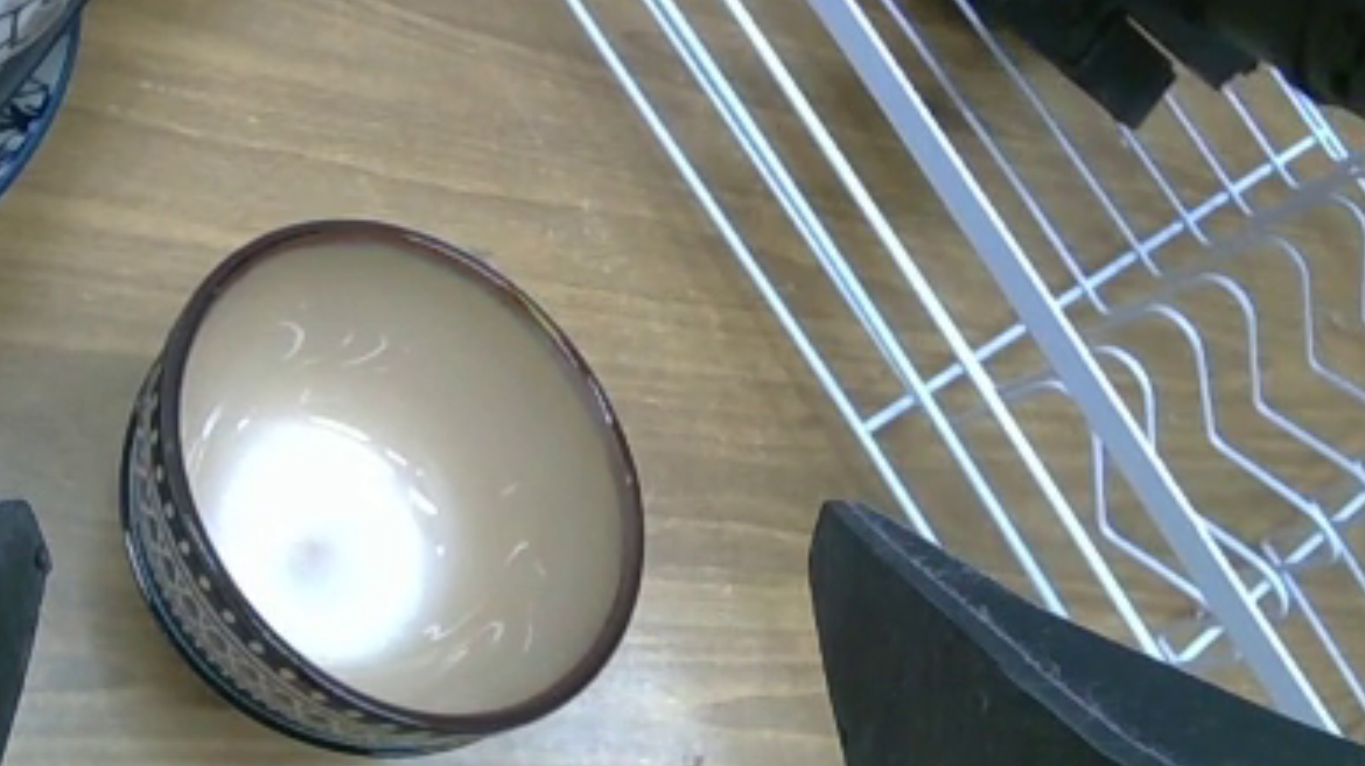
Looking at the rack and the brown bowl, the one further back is the rack.
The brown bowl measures 112 mm across.
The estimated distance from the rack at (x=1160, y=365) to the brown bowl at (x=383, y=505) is 312 mm.
